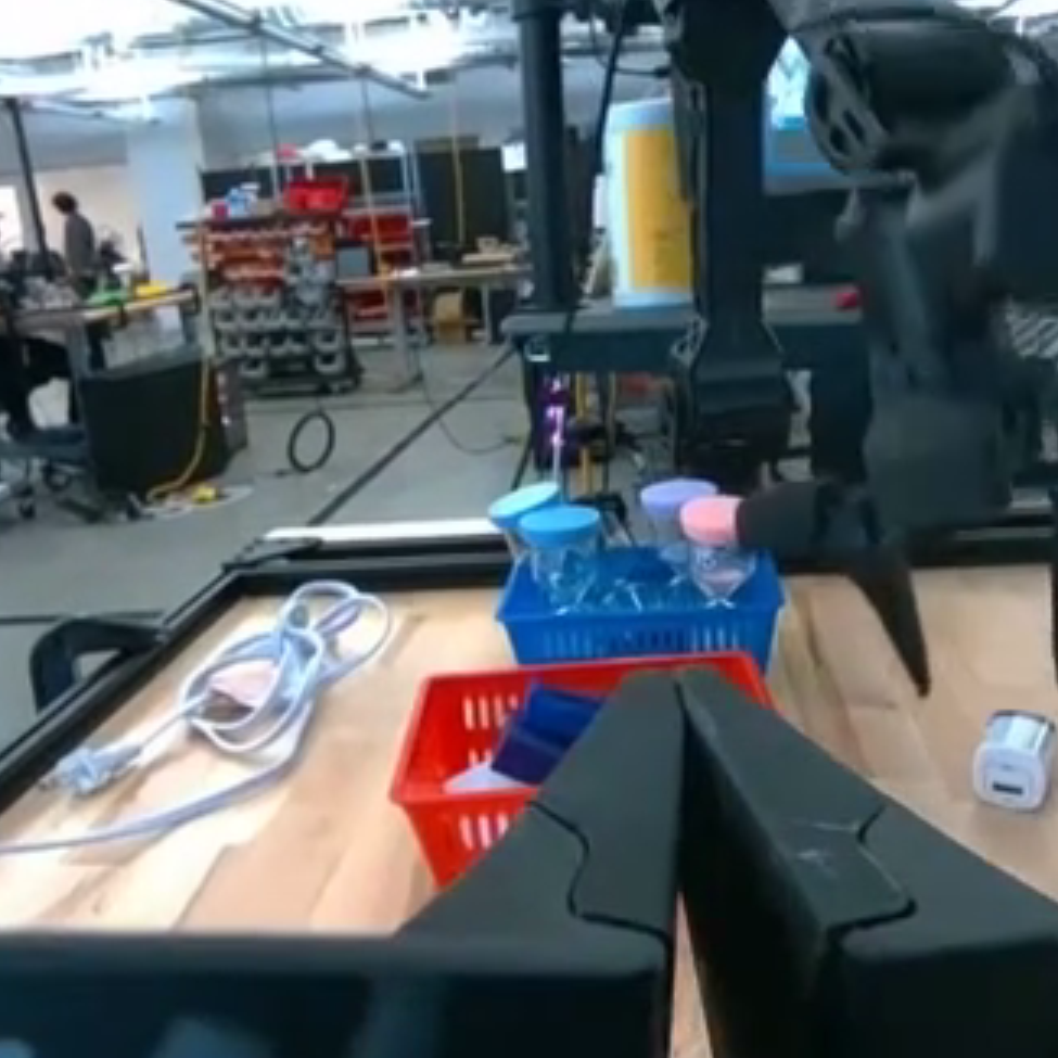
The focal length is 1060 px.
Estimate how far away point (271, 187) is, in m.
4.990
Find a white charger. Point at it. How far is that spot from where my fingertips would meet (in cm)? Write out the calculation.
Where the fingertips would meet: at (677, 708), depth ≈ 11.0 cm
White charger: at (1014, 756), depth ≈ 43.7 cm
Forward = object depth - fingertip depth = 43.7 - 11.0 = 32.7 cm
Right of the fingertips ≈ 17.1 cm
Down from the fingertips ≈ 7.8 cm
Straight-line distance = √(forward² + right² + down²) = √(32.7² + 17.1² + 7.8²) = 37.7 cm
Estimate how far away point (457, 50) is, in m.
4.878
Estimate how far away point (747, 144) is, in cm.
65.0
